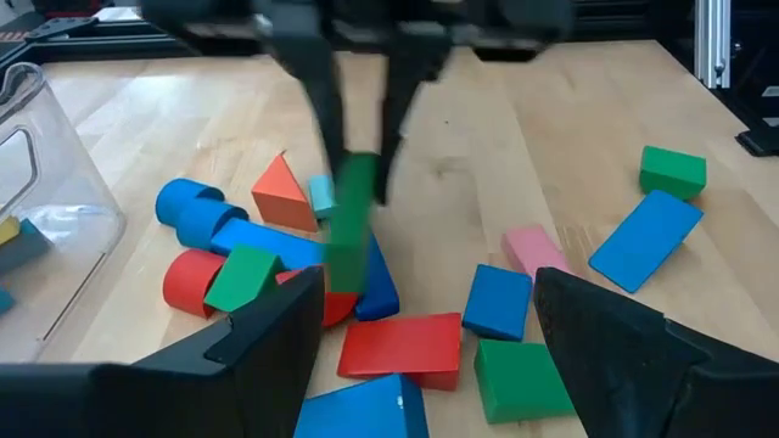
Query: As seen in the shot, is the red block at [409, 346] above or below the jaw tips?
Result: below
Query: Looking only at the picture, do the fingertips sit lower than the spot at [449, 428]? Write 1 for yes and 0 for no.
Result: 0
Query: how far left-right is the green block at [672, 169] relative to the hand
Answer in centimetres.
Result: right 17.6 cm
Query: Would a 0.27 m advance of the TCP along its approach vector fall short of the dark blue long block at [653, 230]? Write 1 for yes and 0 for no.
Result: 0
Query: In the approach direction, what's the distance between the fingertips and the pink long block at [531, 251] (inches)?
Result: 4.5 in
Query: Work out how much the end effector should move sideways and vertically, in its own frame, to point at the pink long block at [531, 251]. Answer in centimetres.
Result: right 7.0 cm, down 3.8 cm
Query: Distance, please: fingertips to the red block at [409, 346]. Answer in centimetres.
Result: 8.9 cm
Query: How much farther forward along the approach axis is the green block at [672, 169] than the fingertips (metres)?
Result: 0.161 m
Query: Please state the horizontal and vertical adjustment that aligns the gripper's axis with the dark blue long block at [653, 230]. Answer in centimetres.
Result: right 14.4 cm, down 2.8 cm
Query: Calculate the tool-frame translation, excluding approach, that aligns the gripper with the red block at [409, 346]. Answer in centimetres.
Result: left 0.2 cm, down 6.5 cm
